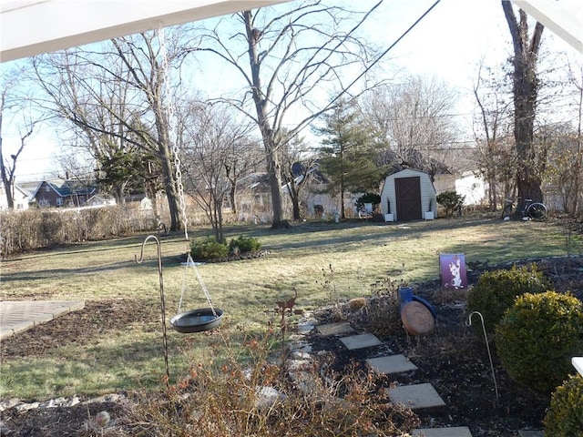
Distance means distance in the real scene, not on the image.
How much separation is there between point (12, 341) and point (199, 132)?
31.2ft

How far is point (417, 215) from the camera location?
17.5m

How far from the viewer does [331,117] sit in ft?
61.4

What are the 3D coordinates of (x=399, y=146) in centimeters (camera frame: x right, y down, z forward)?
(622, -417, 2467)

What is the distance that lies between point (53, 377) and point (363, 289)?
3905 millimetres

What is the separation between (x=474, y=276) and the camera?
241 inches

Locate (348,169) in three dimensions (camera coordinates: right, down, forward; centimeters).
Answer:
(250, -214, 1877)

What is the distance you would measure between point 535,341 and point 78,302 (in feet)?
19.7

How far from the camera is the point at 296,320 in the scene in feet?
16.0

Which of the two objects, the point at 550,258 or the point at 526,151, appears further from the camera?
the point at 526,151

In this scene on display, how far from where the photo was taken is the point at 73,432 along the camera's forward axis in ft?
8.89

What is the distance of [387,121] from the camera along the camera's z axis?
2572 centimetres

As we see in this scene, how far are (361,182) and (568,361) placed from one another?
55.0 feet

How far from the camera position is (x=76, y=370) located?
154 inches

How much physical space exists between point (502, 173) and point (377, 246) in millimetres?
6886

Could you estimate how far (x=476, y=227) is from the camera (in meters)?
13.1

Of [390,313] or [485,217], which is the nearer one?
[390,313]

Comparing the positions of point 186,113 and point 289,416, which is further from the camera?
point 186,113

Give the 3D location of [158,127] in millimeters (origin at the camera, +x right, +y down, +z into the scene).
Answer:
(-4973, -3435, 16062)

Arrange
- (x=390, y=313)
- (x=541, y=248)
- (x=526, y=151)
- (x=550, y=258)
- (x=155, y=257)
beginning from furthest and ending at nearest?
1. (x=526, y=151)
2. (x=155, y=257)
3. (x=541, y=248)
4. (x=550, y=258)
5. (x=390, y=313)

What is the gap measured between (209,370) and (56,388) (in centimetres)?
237

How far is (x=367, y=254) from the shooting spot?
942cm

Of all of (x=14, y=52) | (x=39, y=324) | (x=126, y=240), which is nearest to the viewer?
(x=14, y=52)
